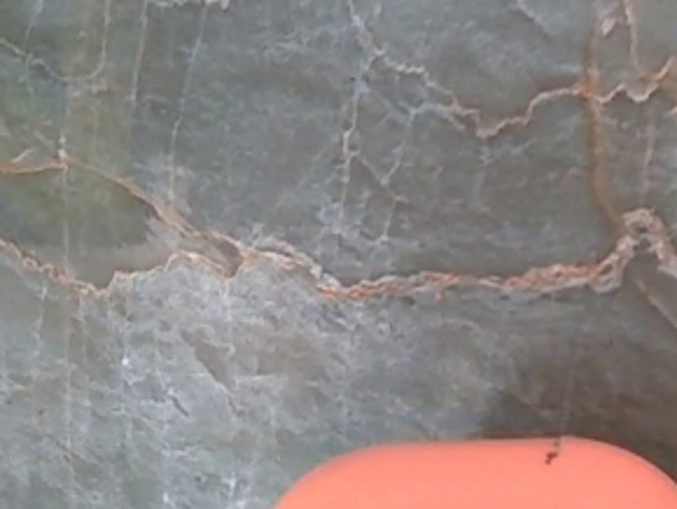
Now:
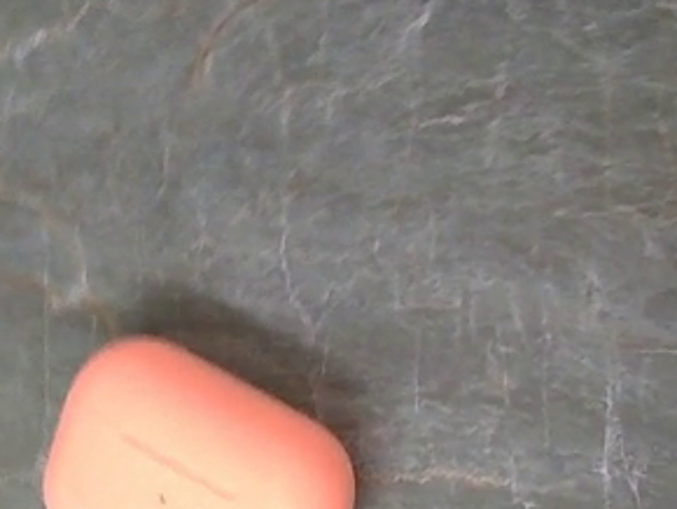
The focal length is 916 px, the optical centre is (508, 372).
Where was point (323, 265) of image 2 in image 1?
out of view
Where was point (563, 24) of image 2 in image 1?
out of view
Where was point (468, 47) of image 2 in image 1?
out of view
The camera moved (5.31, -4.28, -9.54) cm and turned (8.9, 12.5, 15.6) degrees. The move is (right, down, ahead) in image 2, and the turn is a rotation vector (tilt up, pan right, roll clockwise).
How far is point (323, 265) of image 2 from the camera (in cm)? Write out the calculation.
Match in image 1: out of view, so can't triangulate
Depth by eye ≈ 17.7 cm
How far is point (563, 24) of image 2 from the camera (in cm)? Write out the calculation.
Match in image 1: out of view, so can't triangulate
Depth by eye ≈ 16.2 cm
